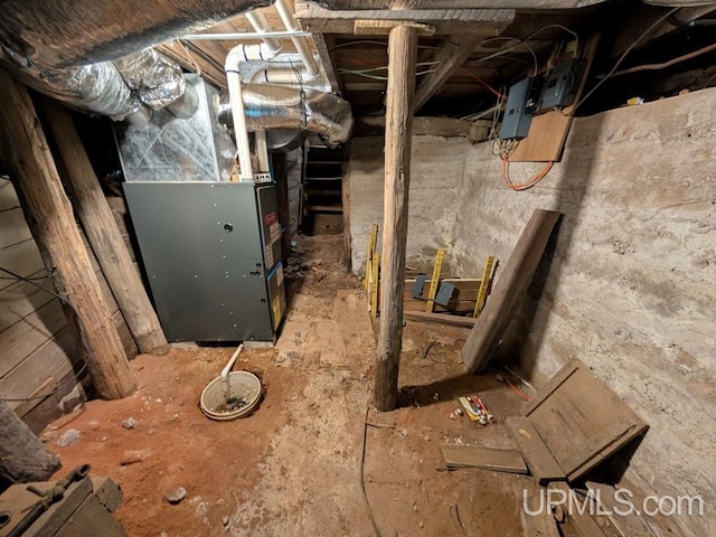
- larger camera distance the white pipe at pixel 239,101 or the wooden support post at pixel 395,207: The white pipe
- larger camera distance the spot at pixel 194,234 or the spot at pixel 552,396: The spot at pixel 194,234
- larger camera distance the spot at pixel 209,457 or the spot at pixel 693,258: The spot at pixel 209,457
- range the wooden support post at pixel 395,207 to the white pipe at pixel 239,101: 3.6 ft
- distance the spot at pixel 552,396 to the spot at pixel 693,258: 2.6 ft
